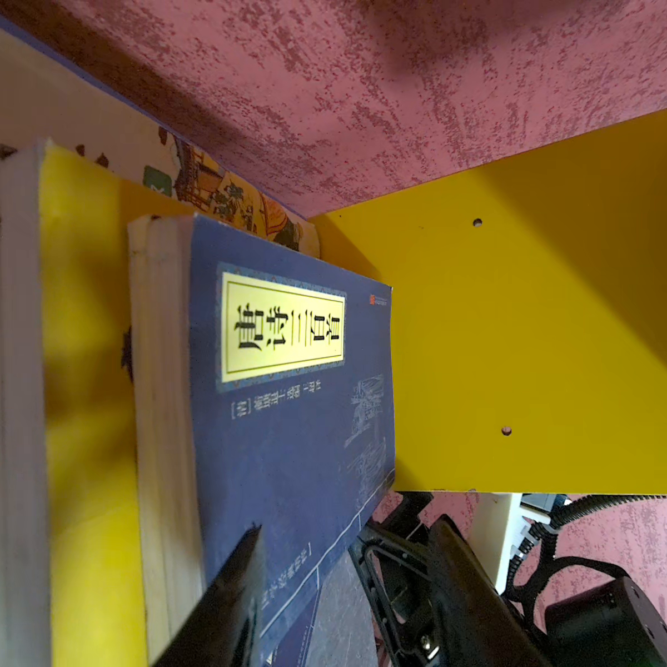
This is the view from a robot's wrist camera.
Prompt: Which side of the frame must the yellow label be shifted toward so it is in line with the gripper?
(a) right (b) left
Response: a

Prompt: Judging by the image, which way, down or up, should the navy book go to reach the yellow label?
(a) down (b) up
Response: b

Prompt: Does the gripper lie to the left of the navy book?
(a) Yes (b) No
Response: b

